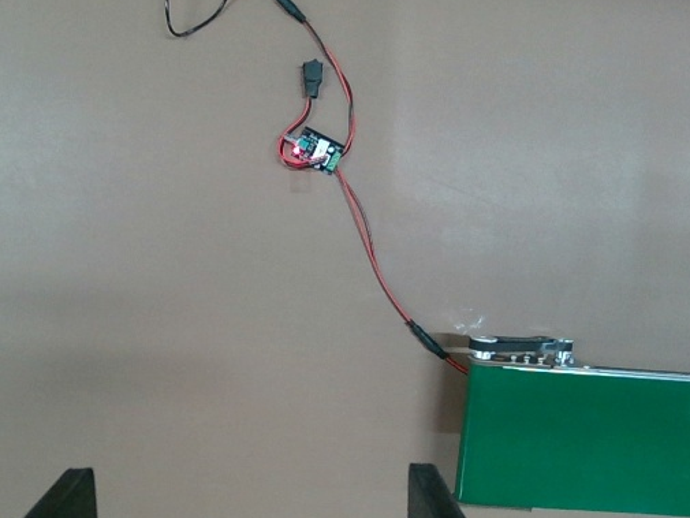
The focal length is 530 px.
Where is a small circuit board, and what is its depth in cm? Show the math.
Position in the image: (319, 149)
Endpoints: (298, 140), (338, 161)
Span in pixels = sqrt((338 - 298)**2 + (161 - 140)**2) = 45 px
Real span ~ 4.9 cm
Depth = focal length * real span / span in pixels = 530 * 4.9 / 45 = 57.7 cm
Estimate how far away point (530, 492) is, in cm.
55.2
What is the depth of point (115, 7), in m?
0.562
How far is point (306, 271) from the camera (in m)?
0.596
